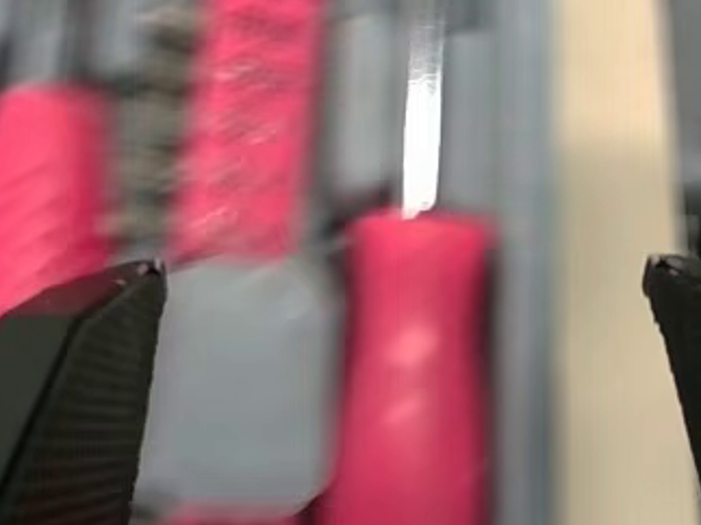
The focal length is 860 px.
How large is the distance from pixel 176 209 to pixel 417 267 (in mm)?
36

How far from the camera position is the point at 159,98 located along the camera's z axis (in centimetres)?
12.7

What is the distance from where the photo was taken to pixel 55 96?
0.12 metres

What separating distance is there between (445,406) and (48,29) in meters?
0.08

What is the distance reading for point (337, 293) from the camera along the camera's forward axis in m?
0.12

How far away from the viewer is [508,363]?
0.13 meters

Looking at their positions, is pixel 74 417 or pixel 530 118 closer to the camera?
pixel 74 417

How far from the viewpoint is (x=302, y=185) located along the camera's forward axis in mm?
125

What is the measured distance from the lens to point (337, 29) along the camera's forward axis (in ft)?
0.43

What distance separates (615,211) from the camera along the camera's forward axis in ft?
0.50

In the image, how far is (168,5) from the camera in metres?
0.13

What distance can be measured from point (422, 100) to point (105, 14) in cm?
5.1

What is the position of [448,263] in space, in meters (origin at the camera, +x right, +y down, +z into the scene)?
(0.014, 0.000, 0.123)

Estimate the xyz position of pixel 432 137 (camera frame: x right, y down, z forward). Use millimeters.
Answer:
(13, -20, 134)

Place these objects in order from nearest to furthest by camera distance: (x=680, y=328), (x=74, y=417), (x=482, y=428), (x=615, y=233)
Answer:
(x=74, y=417), (x=680, y=328), (x=482, y=428), (x=615, y=233)

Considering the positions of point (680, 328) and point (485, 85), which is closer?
point (680, 328)

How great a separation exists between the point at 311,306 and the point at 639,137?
76 mm

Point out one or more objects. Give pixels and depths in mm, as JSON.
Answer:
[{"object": "pink-handled screwdriver", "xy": [389, 434], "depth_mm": 118}]
